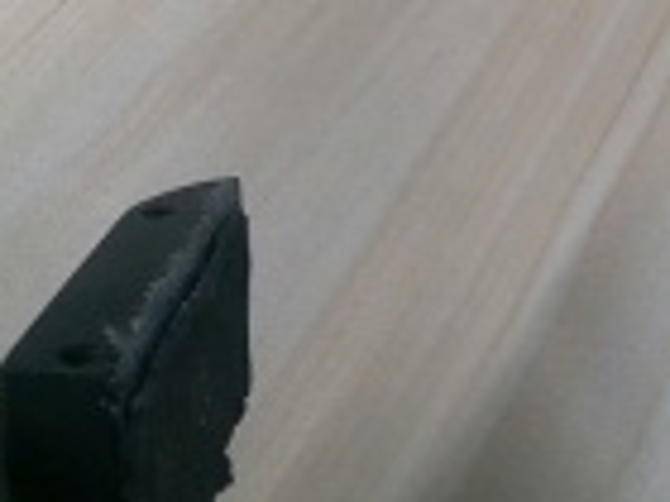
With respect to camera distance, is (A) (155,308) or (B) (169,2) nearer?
(A) (155,308)

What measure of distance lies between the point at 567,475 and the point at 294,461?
0.116 feet

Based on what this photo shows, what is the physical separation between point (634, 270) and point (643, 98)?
0.029 m

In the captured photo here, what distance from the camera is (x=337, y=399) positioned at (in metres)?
0.138

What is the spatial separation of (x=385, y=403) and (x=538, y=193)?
38 millimetres

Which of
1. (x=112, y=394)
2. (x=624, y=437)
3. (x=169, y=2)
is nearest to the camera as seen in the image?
(x=112, y=394)

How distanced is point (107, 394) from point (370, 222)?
0.268 ft

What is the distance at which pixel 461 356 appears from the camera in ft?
0.461

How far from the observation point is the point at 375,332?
5.56 inches

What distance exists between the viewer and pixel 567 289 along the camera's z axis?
0.472ft

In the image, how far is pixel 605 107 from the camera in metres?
0.155

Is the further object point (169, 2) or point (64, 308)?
point (169, 2)

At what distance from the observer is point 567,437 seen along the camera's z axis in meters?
0.137

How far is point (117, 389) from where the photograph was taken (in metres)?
0.069

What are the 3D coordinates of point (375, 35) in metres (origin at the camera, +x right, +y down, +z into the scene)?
(0.007, -0.033, 0.158)

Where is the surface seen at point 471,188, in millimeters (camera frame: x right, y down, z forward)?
(20, -9, 149)

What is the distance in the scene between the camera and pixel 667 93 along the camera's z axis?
0.511 feet

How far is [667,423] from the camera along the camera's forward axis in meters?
0.137

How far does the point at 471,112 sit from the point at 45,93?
0.061 meters

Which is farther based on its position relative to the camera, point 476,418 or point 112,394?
point 476,418

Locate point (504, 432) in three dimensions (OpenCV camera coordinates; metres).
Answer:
(0.023, 0.024, 0.137)

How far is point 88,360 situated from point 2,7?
0.335ft

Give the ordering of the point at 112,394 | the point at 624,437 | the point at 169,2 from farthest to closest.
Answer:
the point at 169,2 → the point at 624,437 → the point at 112,394
